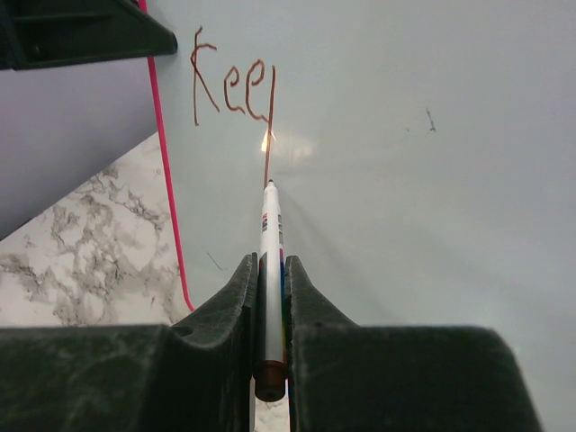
**Which is closer to the camera if you compare the spot at <537, 103> and the spot at <138, 255>? Reply in plain English.**
Comparing the spot at <537, 103> with the spot at <138, 255>, the nearer to the camera is the spot at <537, 103>.

**How far off is the spot at <463, 132> from the spot at <74, 93>? Reply in plain English.**
The spot at <74, 93> and the spot at <463, 132> are 54.7cm apart.

**What's the camera's distance to the spot at <74, 93>? Reply in plain English.**
The distance between the lens and the spot at <74, 93> is 50.9cm.

**Give the depth of the spot at <463, 132> relative to the camera. Reply in plain English.**
In this image, the depth of the spot at <463, 132> is roughly 15.7cm.

**Distance of the spot at <530, 409> from the lens? Reply in plain English.**
The spot at <530, 409> lies at roughly 3.0cm from the camera.

**Does the spot at <240, 25> fall at a range of less than 30cm from the camera? True or false?**
true

**depth of the spot at <203, 257>
Reply in plain English.**
From the viewpoint of this photo, the spot at <203, 257> is 29.3cm away.

